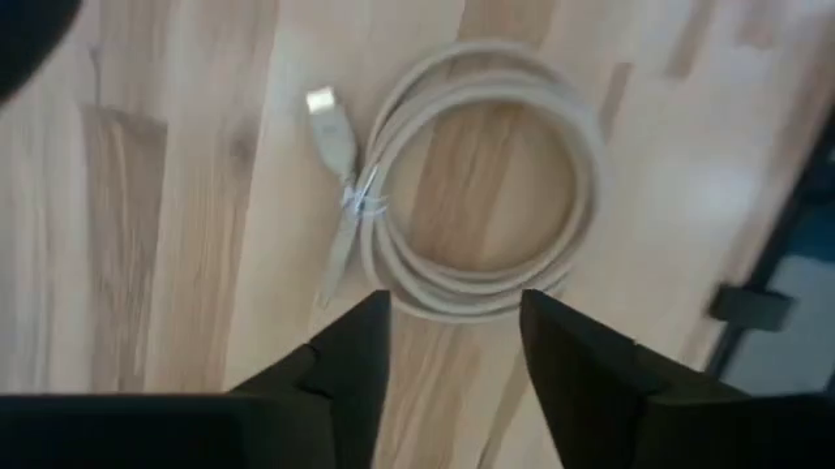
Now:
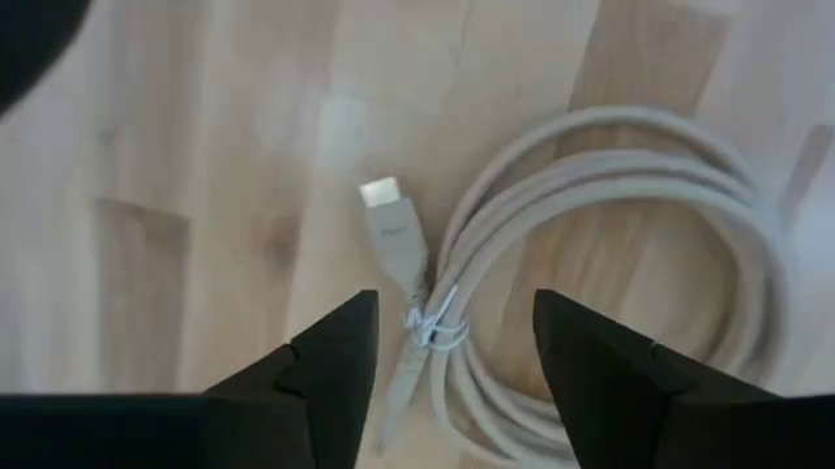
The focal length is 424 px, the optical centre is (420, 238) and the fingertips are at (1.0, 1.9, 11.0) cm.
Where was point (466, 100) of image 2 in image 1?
[383, 33]
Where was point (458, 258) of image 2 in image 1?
[379, 149]
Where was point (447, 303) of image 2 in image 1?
[370, 179]
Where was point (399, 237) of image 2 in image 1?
[335, 135]
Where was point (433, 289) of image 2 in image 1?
[361, 173]
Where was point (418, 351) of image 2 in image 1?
[351, 218]
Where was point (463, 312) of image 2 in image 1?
[383, 187]
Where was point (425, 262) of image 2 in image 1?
[355, 153]
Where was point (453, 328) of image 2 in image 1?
[377, 198]
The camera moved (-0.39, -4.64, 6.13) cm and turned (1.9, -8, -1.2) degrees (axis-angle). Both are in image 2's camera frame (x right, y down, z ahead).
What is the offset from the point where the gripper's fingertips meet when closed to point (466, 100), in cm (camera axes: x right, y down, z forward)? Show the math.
Match in image 1: (383, 33)
Lens distortion: small
Without the rotation = (383, 33) rotated by (-1.9, 8, 1.2) degrees = (447, 50)
Disparity in y = 50 - 100 = -50 px
Pixels from centre = 50 - 238 = -188 px
Depth = (focal length × move down - pixels from centre × move ahead) / disparity = (424 × (-4.64) - (-188) × 6.13) / (-50) = (-1967.36 - (-1152.44)) / (-50) = -814.92 / (-50) = 16.3 cm
Right of the camera = (x - centre x) × depth / focal length = (466 - 420) × 16.3 / 424 = 1.8 cm
Down from the camera = (y - centre y) × depth / focal length = (100 - 238) × 16.3 / 424 = -5.3 cm
Offset = (right, down, depth) - fingertips = (1.8, -5.3, 16.3) - (1.0, 1.9, 11.0) = (0.8, -7.2, 5.3) cm
If I closed now, would that point be between the fingertips? no
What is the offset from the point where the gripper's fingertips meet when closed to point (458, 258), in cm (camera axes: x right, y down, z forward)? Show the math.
Match in image 1: (379, 149)
Lens distortion: small
Without the rotation = (379, 149) rotated by (-1.9, 8, 1.2) degrees = (440, 164)
Disparity in y = 164 - 258 = -94 px
Pixels from centre = 164 - 238 = -74 px
Depth = (focal length × move down - pixels from centre × move ahead) / disparity = (424 × (-4.64) - (-74) × 6.13) / (-94) = (-1967.36 - (-453.62)) / (-94) = -1513.74 / (-94) = 16.1 cm
Right of the camera = (x - centre x) × depth / focal length = (458 - 420) × 16.1 / 424 = 1.4 cm
Down from the camera = (y - centre y) × depth / focal length = (258 - 238) × 16.1 / 424 = 0.8 cm
Offset = (right, down, depth) - fingertips = (1.4, 0.8, 16.1) - (1.0, 1.9, 11.0) = (0.4, -1.1, 5.1) cm
If I closed now, would that point be between the fingertips? no
